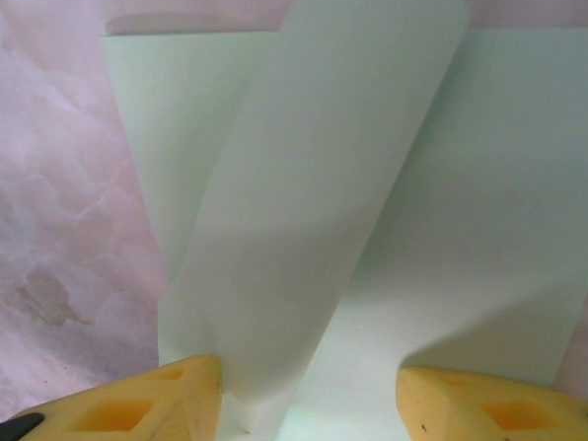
In the gripper's frame, the pale green paper near x=183, y=84 sits relative to its pointing line, up or down, at six centimetres up.
